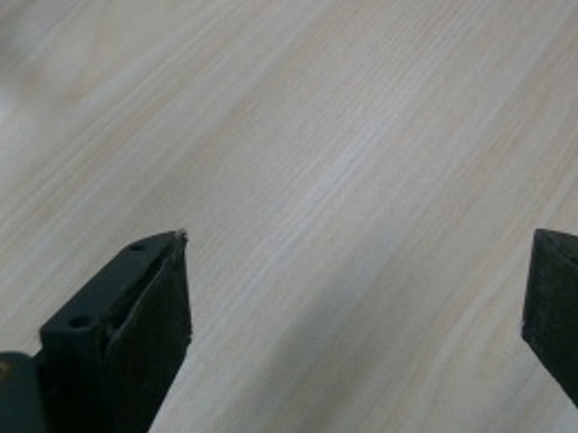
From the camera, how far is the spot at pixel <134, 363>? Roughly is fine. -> 3in.
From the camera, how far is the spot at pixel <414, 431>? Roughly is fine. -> 5in.
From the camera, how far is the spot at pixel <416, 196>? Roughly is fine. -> 6in.
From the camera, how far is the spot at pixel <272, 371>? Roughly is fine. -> 6in.
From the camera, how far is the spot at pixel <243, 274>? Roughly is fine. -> 6in.
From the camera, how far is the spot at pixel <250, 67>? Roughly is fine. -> 7in.
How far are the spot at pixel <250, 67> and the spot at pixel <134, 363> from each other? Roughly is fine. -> 5in.
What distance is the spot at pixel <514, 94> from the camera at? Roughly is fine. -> 7in.
